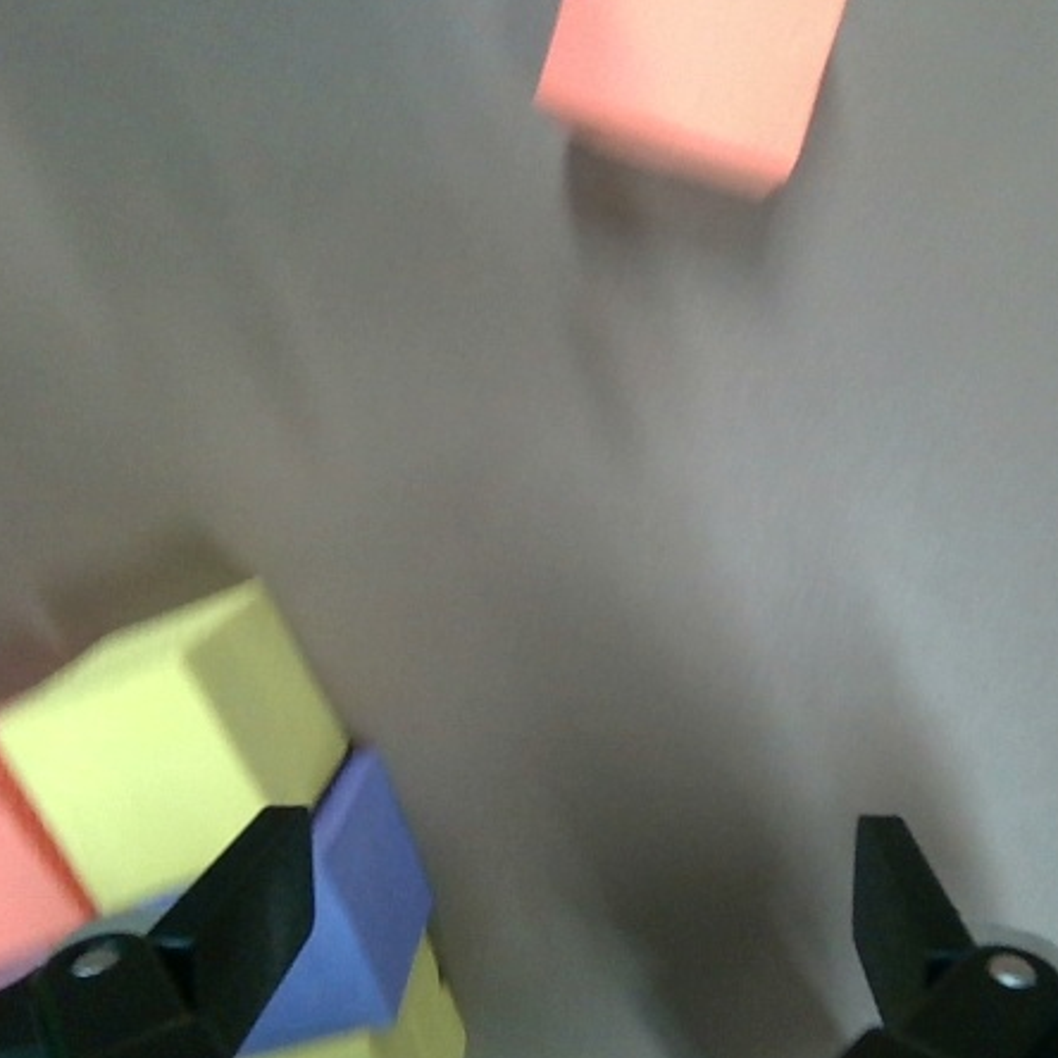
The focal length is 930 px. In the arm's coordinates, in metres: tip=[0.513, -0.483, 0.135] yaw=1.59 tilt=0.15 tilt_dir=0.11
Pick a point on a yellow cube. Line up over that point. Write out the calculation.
Yellow cube: at (172, 730)
Spot straight below the gripper: (606, 604)
Error right in the image ≈ -0.116 m
Error up in the image ≈ -0.015 m
Image right, in the arm's axes = (cos(yaw), sin(yaw)) = (cos(1.59), sin(1.59)) = (-0.019, 1.000)
Image up, in the arm's axes = (-sin(yaw), cos(yaw)) = (-1.000, -0.019)
Move = error right * image right + error up * image up = -0.116 * (-0.019, 1.000) + (-0.015) * (-1.000, -0.019) = (0.017, -0.116) m
Target = tip + move = (0.513, -0.483) + (0.017, -0.116) = (0.530, -0.599) m
Distance to move = sqrt(0.017^2 + (-0.116)^2) = 0.117 m
Already lined up (within 0.02 m)? 0.117 >= 0.02, so no
